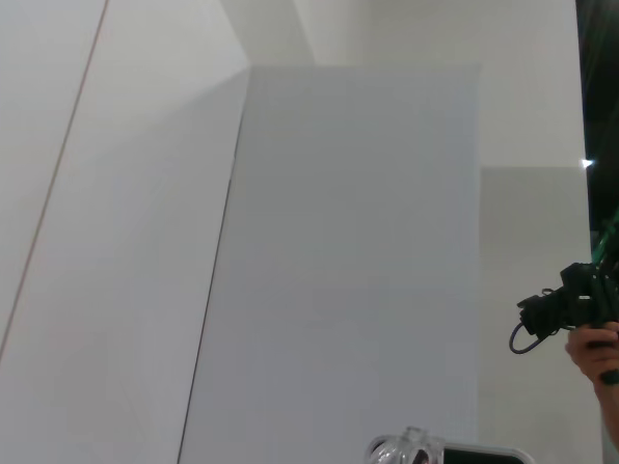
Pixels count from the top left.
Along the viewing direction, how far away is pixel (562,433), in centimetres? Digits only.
178.6
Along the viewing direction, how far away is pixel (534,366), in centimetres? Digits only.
188.1
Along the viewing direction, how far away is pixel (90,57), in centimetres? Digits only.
64.2
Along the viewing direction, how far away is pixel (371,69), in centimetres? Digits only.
104.8
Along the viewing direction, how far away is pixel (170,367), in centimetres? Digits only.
82.0
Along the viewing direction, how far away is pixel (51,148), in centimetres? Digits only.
58.4
